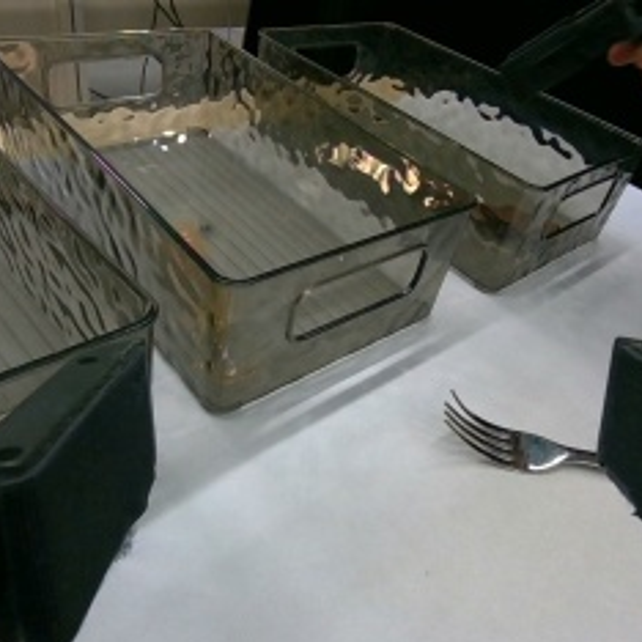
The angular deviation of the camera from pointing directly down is 50 deg.
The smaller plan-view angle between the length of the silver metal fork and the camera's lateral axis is 22 deg.
